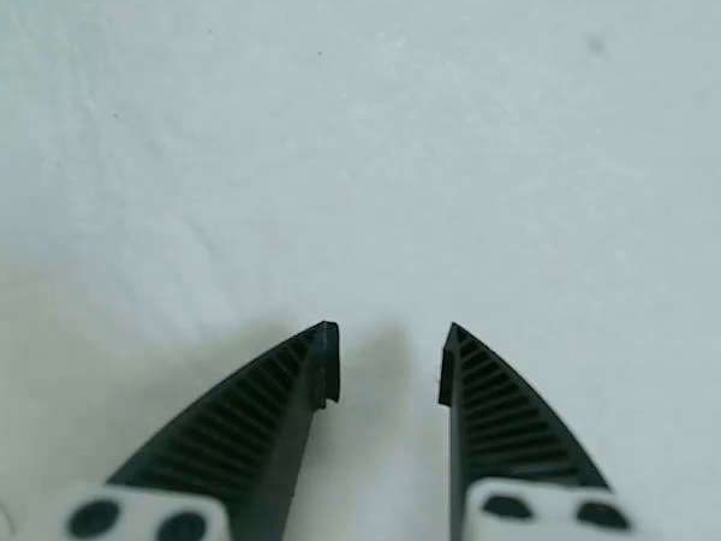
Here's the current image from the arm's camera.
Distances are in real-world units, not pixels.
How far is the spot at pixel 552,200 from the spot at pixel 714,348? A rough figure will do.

Roughly 56 mm in a straight line.

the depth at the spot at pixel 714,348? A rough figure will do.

I'd say 139 mm.

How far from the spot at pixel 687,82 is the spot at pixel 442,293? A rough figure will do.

My estimate is 90 mm.

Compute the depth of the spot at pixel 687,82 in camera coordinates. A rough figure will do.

The depth is 148 mm.

